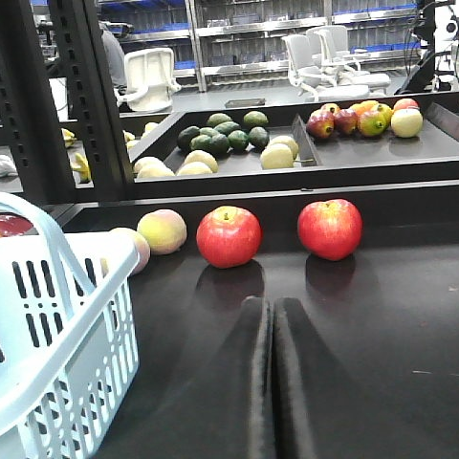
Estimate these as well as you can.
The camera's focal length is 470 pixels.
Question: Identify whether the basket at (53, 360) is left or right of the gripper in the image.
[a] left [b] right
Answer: a

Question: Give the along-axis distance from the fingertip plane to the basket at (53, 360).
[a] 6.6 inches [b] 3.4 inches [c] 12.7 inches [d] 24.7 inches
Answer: a

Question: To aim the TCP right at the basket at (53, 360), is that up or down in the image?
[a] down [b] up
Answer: a

